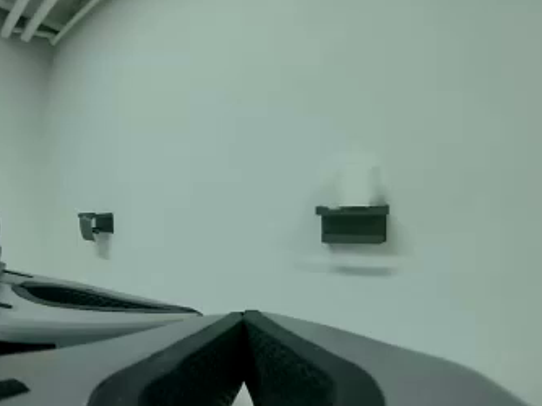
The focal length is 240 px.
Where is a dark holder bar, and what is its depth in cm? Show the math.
Position in the image: (344, 224)
Endpoints: (322, 224), (385, 224)
Apparent size = 385 - 322 = 63 px
Real size ≈ 16.5 cm
Depth = focal length · real size / apparent size = 240 · 16.5 / 63 = 62.9 cm
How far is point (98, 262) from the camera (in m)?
1.176
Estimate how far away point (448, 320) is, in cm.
47.6
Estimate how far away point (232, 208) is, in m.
0.786
